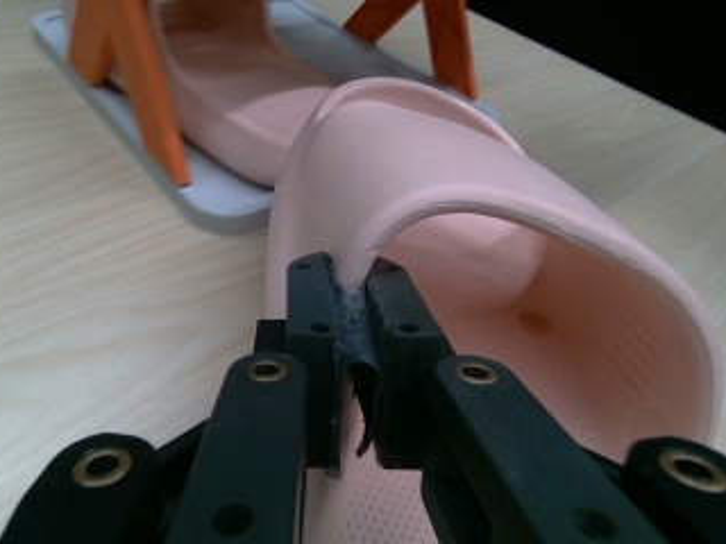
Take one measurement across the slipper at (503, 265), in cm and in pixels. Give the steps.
True size ~ 14.4 cm
Opposite edges: (279, 173), (718, 354)
Size in pixels = sqrt((718 - 279)**2 + (354 - 173)**2) = 475 px
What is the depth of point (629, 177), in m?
0.346
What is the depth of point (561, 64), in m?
0.493
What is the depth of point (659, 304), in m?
0.111
